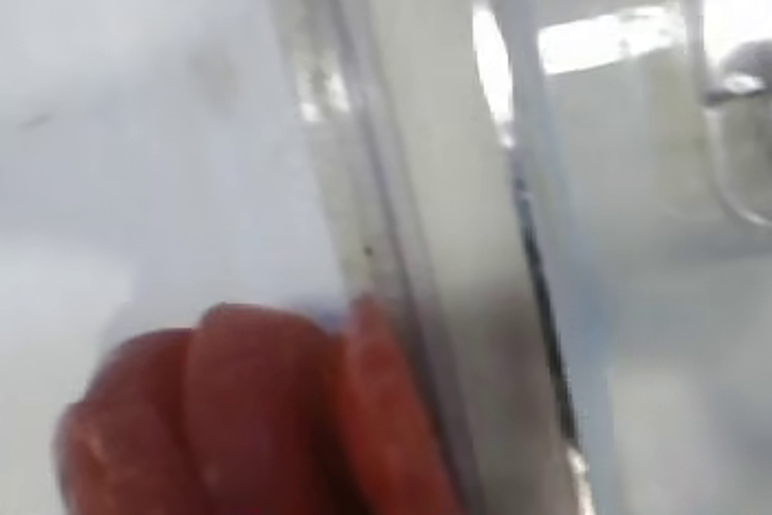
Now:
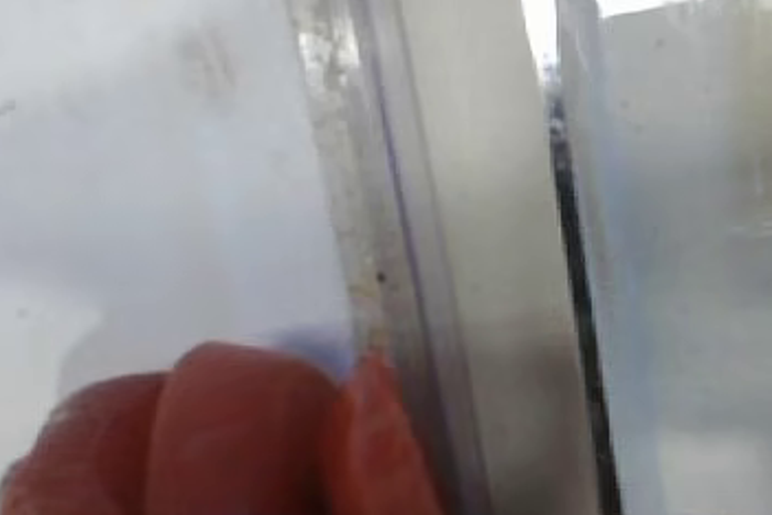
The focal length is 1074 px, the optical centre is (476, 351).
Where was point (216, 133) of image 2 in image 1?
[226, 135]
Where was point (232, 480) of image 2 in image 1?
[251, 399]
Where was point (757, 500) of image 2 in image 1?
[690, 428]
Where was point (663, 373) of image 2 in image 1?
[605, 322]
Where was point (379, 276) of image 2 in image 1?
[366, 250]
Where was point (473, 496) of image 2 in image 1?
[451, 435]
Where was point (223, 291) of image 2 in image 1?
[234, 268]
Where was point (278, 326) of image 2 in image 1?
[281, 296]
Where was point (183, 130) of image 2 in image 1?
[198, 135]
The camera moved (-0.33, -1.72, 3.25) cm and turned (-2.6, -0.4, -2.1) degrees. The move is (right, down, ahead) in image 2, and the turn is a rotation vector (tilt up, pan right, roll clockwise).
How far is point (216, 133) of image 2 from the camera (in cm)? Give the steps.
Match in image 1: (226, 135)
Lens distortion: small
With the camera's turn undone = (226, 135) rotated by (2.6, 0.4, 2.1) degrees = (240, 75)
Parallax in y = 75 - 133 = -58 px
Pixels from centre = 75 - 351 = -276 px
Depth = (focal length * move down - pixels from centre * move ahead) / parallax = (1074 * (-1.72) - (-276) * 3.25) / (-58) = (-1847.28 - (-897)) / (-58) = -950.28 / (-58) = 16.4 cm
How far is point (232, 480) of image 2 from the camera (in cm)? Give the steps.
Match in image 1: (251, 399)
Lens distortion: small
With the camera's turn undone = (251, 399) rotated by (2.6, 0.4, 2.1) degrees = (258, 342)
Parallax in y = 342 - 480 = -138 px
Pixels from centre = 342 - 351 = -9 px
Depth = (focal length * move down - pixels from centre * move ahead) / parallax = (1074 * (-1.72) - (-9) * 3.25) / (-138) = (-1847.28 - (-29.25)) / (-138) = -1818.03 / (-138) = 13.2 cm
